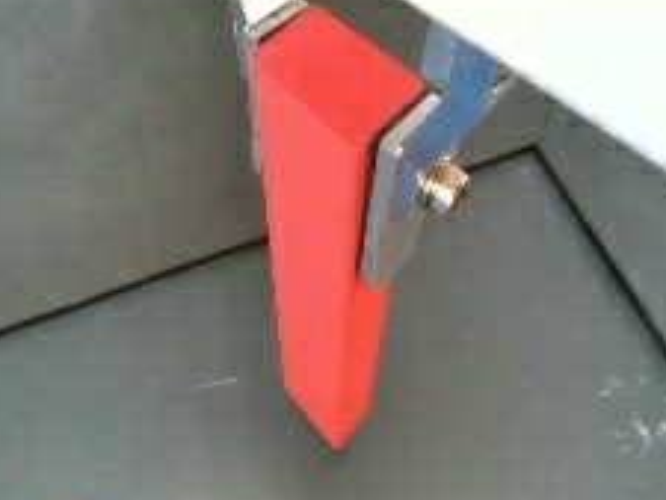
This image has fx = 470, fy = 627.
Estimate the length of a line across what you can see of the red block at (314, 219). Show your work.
Real size ≈ 15.4 cm
Edges: (287, 389), (346, 27)
Size in pixels = √((346 − 287)² + (389 − 27)²) = 367 px
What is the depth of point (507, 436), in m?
0.276
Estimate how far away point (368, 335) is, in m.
0.192
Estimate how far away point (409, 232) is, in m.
0.139
